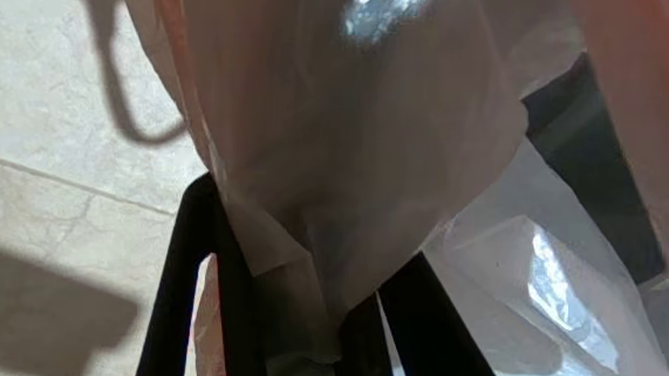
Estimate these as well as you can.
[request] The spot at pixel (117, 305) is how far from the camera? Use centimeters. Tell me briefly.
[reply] Estimated at 45.3 cm.
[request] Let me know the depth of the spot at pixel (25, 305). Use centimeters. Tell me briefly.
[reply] Roughly 44.4 cm.
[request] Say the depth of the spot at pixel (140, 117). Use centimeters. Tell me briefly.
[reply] Somewhere near 40.0 cm.
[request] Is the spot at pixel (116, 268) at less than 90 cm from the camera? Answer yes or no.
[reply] Yes
